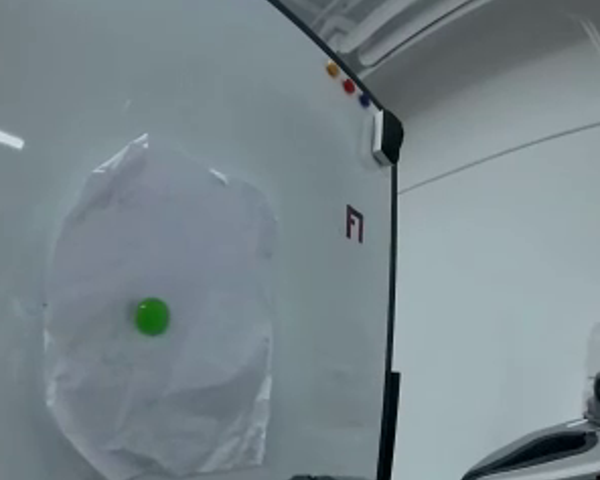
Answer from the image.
Q: Estimate the true distance between point (327, 292) and point (116, 86). Give it in meters. Return JSON.
A: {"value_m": 0.356}
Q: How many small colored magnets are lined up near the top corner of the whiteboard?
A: There are three small magnets near the top corner.
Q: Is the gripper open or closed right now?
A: It isn't possible to tell, because only a part of what may be the gripper shows at the lower right edge.
Q: Find the distance between the sheet at (161, 345) and point (282, 193). Give it in meters. Return JSON.
A: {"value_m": 0.246}
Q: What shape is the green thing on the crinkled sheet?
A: The green thing is round.
